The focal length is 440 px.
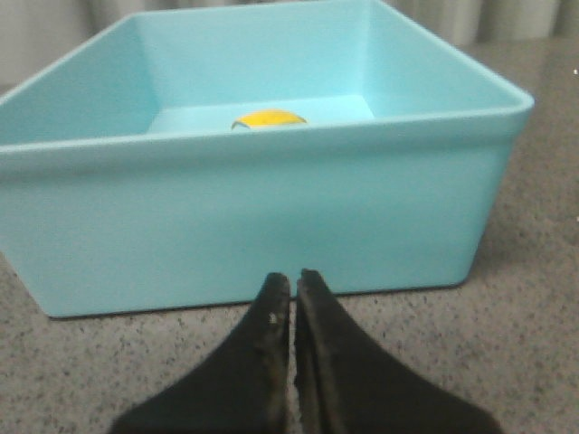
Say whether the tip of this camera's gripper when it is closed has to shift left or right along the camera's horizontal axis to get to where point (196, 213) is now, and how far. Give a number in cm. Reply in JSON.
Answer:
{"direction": "left", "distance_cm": 4.0}

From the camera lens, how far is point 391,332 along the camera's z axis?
0.704ft

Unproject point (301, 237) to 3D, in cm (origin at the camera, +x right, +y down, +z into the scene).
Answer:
(0.5, 1.8, 20.4)

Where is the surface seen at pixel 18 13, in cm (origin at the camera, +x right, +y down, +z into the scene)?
(-34.4, -23.6, 56.9)

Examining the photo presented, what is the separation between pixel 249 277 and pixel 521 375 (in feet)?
0.42

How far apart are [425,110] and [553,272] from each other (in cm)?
12.1

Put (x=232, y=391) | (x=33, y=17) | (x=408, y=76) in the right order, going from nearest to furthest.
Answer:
(x=232, y=391) < (x=408, y=76) < (x=33, y=17)

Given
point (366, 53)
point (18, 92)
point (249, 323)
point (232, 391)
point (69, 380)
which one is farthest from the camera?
point (366, 53)

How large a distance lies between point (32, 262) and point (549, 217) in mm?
290

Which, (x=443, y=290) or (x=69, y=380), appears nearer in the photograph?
(x=69, y=380)

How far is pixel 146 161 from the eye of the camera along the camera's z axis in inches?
6.94

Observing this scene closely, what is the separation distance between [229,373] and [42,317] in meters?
0.21

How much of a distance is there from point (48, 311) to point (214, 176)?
0.12 m

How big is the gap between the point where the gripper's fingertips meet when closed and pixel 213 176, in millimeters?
84

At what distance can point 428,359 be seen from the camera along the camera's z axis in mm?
201

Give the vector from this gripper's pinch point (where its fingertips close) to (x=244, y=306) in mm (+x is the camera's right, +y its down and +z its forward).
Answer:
(-23, 23, 117)

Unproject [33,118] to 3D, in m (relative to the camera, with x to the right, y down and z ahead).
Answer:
(-0.139, -0.043, 0.243)

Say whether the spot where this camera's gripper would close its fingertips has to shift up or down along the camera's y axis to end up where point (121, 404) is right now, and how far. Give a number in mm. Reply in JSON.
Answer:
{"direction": "down", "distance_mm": 54}

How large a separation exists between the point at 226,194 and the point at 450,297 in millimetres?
129

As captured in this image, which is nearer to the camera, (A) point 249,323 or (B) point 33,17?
(A) point 249,323

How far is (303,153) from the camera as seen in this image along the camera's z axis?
0.586ft

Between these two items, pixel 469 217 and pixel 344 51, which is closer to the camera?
pixel 469 217

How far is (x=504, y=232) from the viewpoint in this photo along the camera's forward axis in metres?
0.27

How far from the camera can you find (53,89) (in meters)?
0.27

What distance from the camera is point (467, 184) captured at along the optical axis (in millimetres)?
193

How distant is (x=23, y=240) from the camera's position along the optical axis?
0.20 meters

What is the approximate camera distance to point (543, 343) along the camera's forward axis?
205 millimetres
